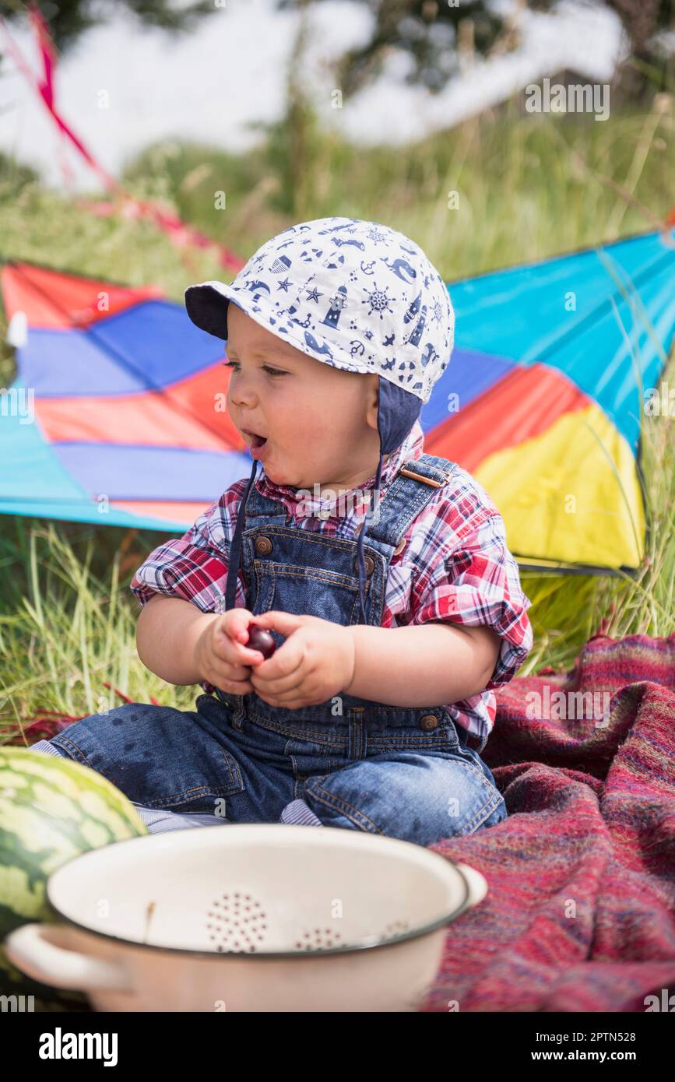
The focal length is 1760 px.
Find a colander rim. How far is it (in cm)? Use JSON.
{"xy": [261, 953], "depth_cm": 91.5}
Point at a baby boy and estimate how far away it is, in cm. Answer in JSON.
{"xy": [325, 568], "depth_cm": 129.8}
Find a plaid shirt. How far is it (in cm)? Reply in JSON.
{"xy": [416, 577], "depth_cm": 128.6}
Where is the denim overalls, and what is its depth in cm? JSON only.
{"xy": [304, 740], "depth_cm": 129.4}
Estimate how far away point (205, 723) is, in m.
1.348
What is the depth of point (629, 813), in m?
1.279
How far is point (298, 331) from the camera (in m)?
1.252
